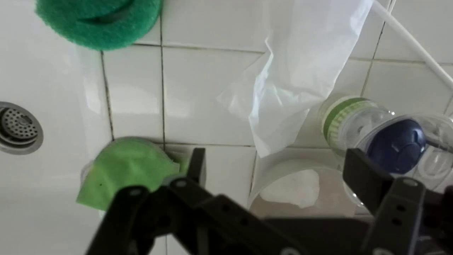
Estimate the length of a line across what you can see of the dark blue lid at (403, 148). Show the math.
Actual size ~ 3.8 cm
Opposite edges: (381, 130), (418, 160)
Size in pixels = sqrt((418 - 381)**2 + (160 - 130)**2) = 48 px
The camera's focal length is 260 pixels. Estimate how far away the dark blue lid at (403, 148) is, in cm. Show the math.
Distance from the camera = focal length * actual size / size in pixels = 260 * 3.8 / 48 = 20.6 cm
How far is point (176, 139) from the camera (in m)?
0.307
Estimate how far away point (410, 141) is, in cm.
21.1
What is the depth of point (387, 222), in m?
0.083
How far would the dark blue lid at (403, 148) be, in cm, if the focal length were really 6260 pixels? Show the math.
Distance from the camera = focal length * actual size / size in pixels = 6260 * 3.8 / 48 = 495.6 cm
